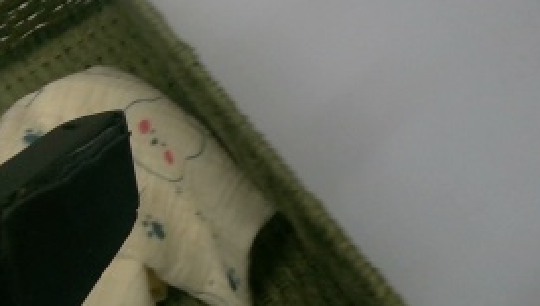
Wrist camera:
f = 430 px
From the viewpoint of this photo, the cream cloth at pixel [186, 196] is 22.7 centimetres away.
The distance from the camera to point [202, 208] is 22.6 centimetres.
From the viewpoint of this photo, point [121, 81] is 25.8 centimetres away.
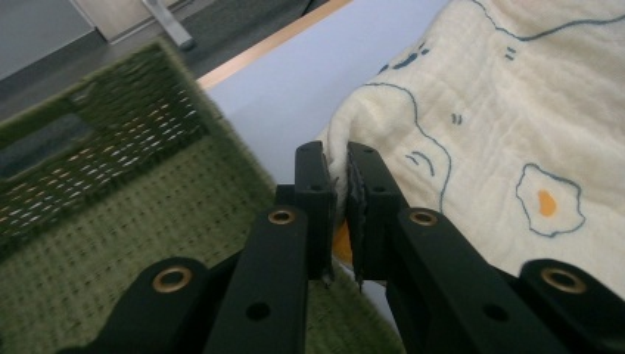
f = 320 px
From the viewpoint of this photo, point [43, 112] is 24.6 centimetres away.
The distance from the camera to point [152, 47] is 25.8 centimetres.
From the viewpoint of this photo, point [52, 46] is 131.6 centimetres away.
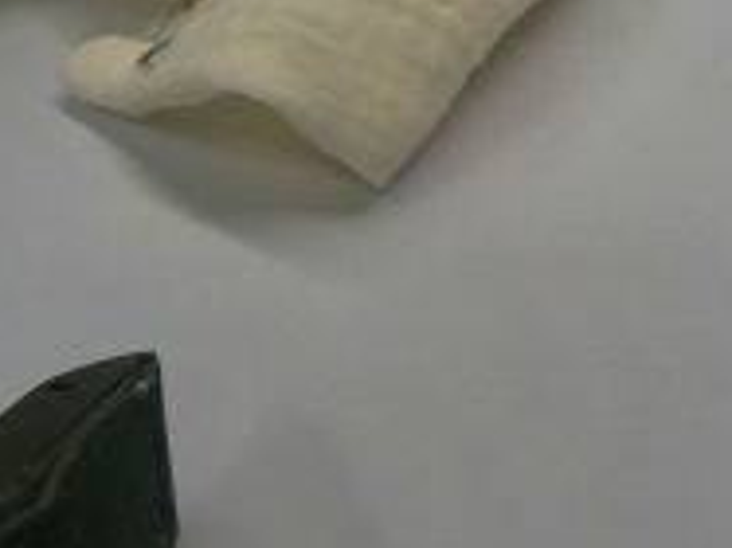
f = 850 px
From the viewpoint of this photo, point [589, 479] is 10.0 centimetres away.
The distance from the camera to point [115, 209] is 14.1 centimetres.
From the viewpoint of this photo, point [456, 275] is 12.5 centimetres away.
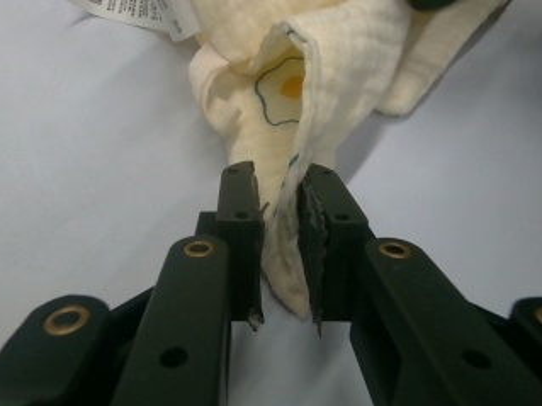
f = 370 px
From the viewpoint of this photo, the cloth at pixel [333, 77] is 9.9 centimetres away.
The distance from the camera to point [383, 376] is 6.7 centimetres.
From the viewpoint of this photo, point [80, 191] is 11.5 centimetres away.
